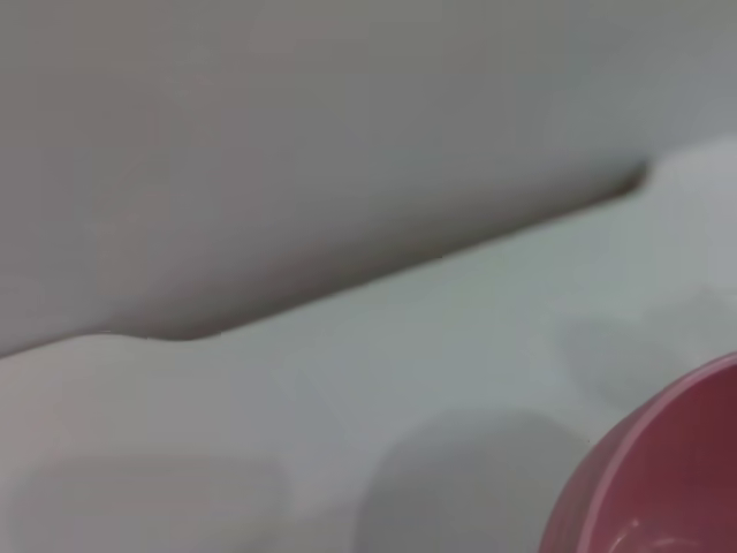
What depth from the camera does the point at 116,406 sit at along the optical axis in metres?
0.324

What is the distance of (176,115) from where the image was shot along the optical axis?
0.262 metres

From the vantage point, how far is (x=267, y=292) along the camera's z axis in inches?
15.53

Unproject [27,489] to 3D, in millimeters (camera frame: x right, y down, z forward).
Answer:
(-139, 87, 294)

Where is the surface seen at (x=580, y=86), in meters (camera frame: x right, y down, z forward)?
(0.117, -0.102, 0.375)

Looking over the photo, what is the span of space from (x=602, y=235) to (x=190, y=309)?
25.7cm

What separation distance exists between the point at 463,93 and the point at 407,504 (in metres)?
0.191

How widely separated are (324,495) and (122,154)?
0.546ft

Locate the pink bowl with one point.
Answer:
[662, 472]

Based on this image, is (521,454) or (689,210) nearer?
(521,454)

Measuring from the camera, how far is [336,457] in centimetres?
32.3

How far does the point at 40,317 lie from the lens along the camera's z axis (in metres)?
0.322

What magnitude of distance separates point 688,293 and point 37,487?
1.175 ft

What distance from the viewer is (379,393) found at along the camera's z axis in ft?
1.143

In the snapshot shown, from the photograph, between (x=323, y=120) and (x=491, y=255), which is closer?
(x=323, y=120)

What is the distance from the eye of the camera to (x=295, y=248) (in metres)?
0.374

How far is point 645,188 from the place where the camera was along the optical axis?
1.572 feet
